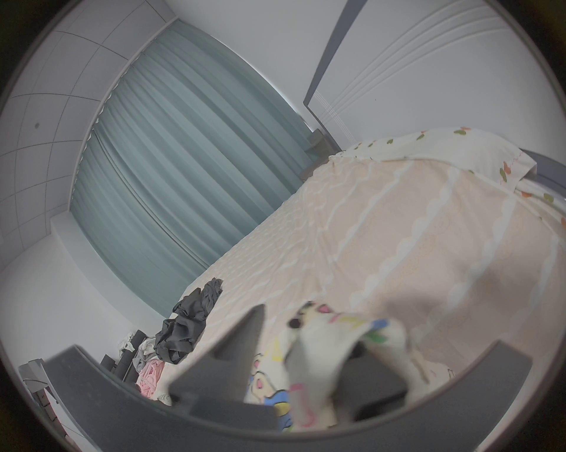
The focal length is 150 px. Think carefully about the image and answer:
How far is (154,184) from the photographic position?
1231mm

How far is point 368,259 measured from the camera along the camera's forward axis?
16.9 cm

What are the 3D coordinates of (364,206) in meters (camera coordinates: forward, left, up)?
(0.212, -0.125, 0.030)

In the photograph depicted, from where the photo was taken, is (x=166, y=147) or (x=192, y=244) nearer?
(x=166, y=147)

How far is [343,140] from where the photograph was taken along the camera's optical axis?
2.632ft

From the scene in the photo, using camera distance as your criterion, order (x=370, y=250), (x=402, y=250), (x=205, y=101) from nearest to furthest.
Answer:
(x=402, y=250) → (x=370, y=250) → (x=205, y=101)

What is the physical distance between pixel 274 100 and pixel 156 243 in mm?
1933

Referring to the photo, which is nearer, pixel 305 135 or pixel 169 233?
pixel 305 135

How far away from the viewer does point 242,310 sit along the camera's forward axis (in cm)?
41.7

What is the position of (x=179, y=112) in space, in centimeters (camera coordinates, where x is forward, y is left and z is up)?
(102.7, 94.7, 105.2)

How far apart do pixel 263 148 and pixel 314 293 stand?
1296 millimetres

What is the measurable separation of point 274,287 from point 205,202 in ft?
4.062

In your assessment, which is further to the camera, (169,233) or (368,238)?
(169,233)

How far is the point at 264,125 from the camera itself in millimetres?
1190

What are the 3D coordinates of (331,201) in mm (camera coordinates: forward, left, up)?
(318, -105, 53)

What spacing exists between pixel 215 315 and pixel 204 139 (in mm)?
1348

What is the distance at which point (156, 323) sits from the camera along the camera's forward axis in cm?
173.6

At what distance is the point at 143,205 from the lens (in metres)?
1.281

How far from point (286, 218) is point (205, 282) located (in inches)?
30.91

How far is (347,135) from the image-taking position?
713 mm

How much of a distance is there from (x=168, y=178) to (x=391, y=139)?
168.0 cm

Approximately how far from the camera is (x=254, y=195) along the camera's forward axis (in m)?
1.351

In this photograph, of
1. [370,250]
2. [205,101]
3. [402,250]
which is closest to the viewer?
[402,250]
